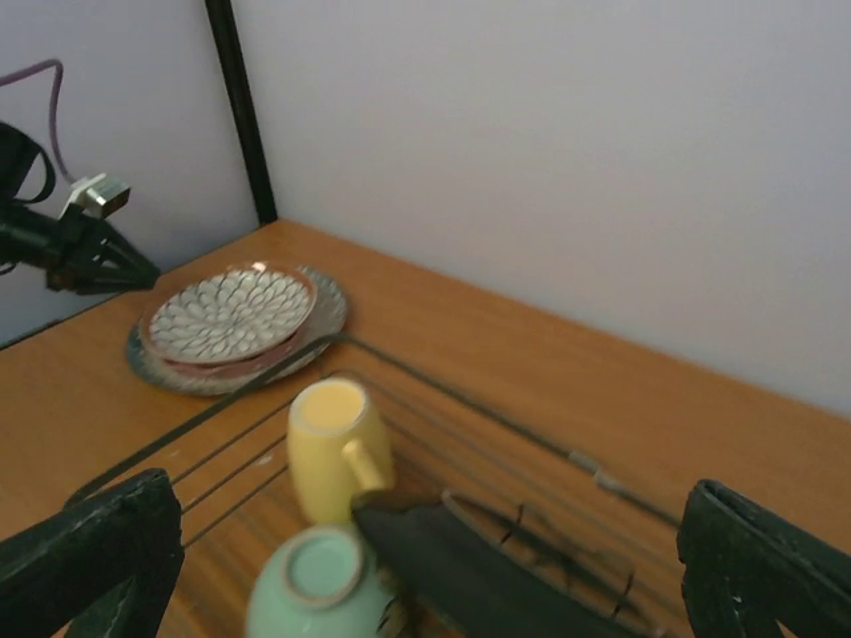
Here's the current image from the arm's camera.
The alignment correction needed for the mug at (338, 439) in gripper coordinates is 6.6 centimetres to the left and 17.5 centimetres down.
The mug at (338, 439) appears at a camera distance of 36.9 centimetres.
